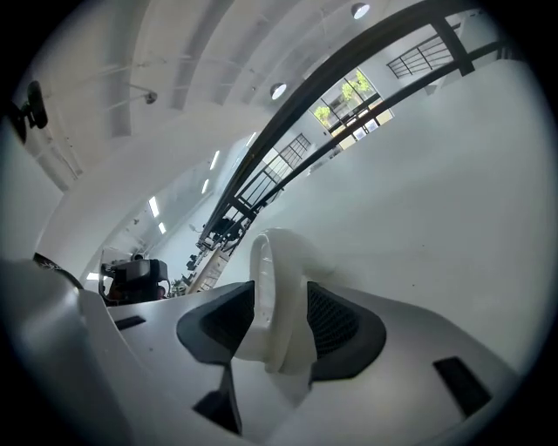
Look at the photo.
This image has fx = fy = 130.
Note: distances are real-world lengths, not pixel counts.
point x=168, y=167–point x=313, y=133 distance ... 649 centimeters.
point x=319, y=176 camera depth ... 39 centimeters.
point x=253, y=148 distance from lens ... 58 centimeters.
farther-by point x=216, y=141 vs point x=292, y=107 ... 263 centimeters.
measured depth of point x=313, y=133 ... 593 centimeters.
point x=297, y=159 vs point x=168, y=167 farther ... Point x=297, y=159.
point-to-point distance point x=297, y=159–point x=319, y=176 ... 572 centimeters.
